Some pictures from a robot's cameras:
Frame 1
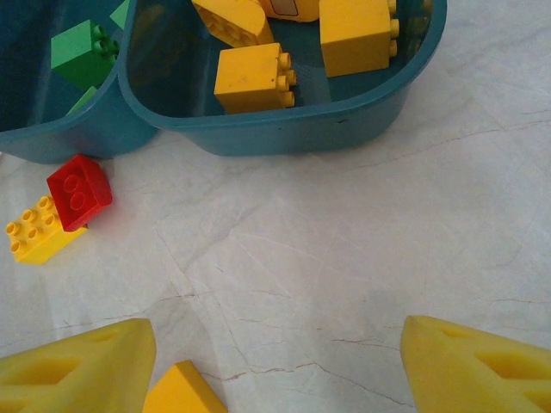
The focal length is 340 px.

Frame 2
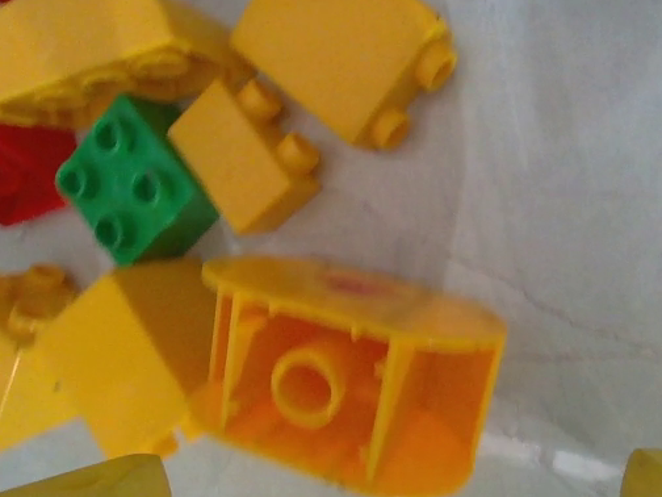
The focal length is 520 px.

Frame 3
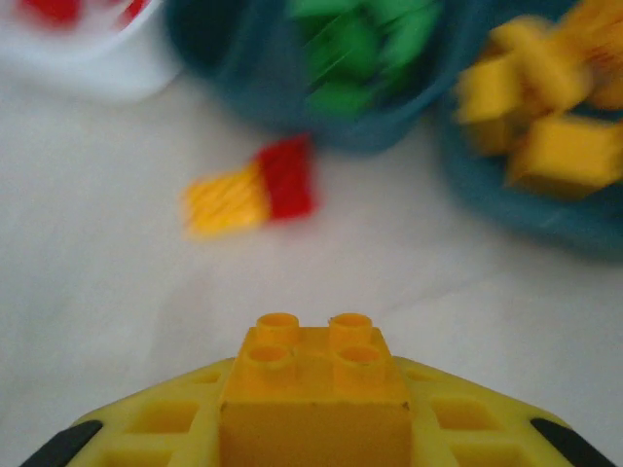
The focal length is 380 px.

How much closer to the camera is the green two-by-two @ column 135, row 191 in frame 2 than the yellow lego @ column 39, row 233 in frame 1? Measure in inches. 4.4in
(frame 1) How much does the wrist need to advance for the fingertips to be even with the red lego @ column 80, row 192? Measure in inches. 5.7in
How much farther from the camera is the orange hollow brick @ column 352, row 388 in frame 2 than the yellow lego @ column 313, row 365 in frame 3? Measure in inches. 1.1in
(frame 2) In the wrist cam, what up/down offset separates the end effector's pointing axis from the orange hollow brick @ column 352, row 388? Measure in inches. up 0.5in
